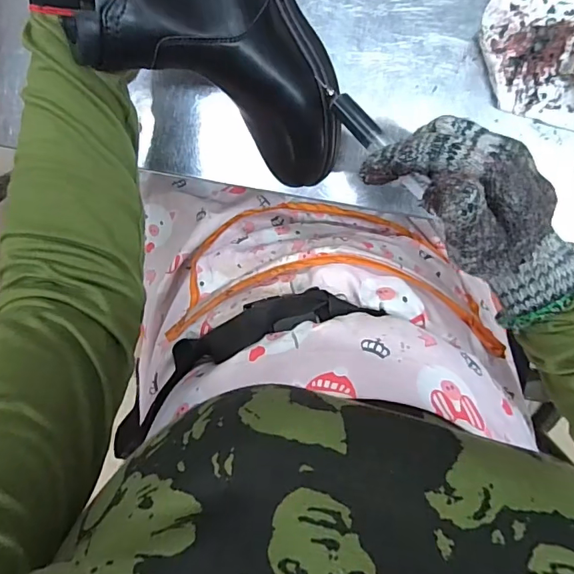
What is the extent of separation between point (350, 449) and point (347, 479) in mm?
11

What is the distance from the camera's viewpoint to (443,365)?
0.308 m

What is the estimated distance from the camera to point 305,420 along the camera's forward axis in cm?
19.7

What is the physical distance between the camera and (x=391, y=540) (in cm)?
17.1

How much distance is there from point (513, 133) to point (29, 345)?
43.6 cm

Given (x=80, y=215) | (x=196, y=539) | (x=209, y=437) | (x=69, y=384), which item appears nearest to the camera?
(x=196, y=539)

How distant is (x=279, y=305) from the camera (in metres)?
0.330

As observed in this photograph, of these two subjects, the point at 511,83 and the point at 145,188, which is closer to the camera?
the point at 511,83

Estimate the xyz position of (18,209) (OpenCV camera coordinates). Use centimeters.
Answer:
(-16.8, -5.0, 28.1)

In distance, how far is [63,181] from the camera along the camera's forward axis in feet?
0.918

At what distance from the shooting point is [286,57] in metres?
0.326

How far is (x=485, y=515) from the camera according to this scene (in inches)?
7.08

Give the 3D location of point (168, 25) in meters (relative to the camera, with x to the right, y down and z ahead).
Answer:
(-0.074, -0.163, 0.268)

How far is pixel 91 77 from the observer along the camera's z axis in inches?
11.08

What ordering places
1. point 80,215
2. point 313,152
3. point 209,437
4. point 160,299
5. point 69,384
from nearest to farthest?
1. point 209,437
2. point 69,384
3. point 80,215
4. point 313,152
5. point 160,299

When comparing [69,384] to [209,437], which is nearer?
[209,437]

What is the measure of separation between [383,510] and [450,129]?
232 mm

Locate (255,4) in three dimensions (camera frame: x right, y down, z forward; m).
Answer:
(-0.023, -0.198, 0.301)

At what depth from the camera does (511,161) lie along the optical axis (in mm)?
269

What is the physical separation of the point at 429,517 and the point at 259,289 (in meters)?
0.224

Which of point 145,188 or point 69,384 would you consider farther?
point 145,188

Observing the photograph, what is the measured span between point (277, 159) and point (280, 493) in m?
0.281

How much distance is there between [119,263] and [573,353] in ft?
0.943
